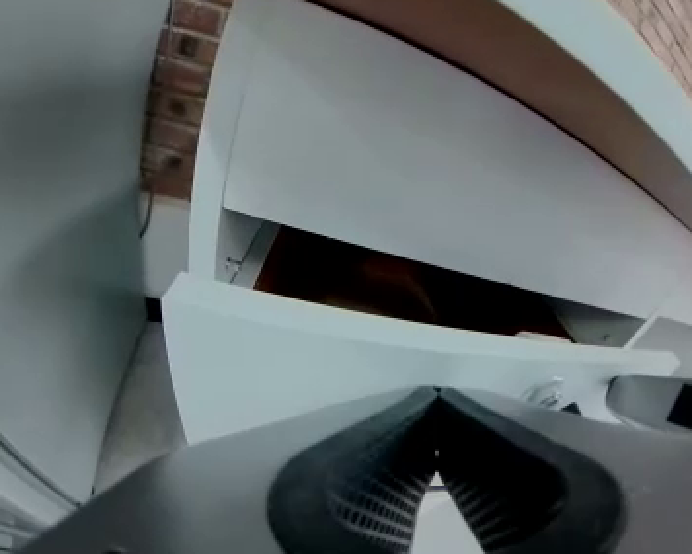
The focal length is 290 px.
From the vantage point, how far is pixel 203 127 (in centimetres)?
9.3

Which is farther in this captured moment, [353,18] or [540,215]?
[540,215]

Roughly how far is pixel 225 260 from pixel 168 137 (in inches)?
24.05

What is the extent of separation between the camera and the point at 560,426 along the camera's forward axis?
63mm

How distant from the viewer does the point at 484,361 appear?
11.0 centimetres

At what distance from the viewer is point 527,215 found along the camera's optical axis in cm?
10.9

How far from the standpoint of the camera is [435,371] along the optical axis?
111 mm

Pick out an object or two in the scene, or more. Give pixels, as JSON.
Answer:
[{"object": "drawer", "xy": [297, 359]}]

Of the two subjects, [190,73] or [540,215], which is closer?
[540,215]

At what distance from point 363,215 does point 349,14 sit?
7.0 cm

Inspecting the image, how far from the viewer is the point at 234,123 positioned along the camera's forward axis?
9.3 centimetres

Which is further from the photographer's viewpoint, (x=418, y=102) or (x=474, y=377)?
(x=474, y=377)

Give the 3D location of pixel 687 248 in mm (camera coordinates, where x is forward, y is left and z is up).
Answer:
(116, -234, 13)

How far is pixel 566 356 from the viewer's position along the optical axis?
0.366 feet

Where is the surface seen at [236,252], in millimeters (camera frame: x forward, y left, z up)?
(154, 56, 12)

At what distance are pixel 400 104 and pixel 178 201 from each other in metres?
0.710

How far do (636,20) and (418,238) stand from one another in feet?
3.433

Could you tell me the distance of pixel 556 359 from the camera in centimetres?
11.0
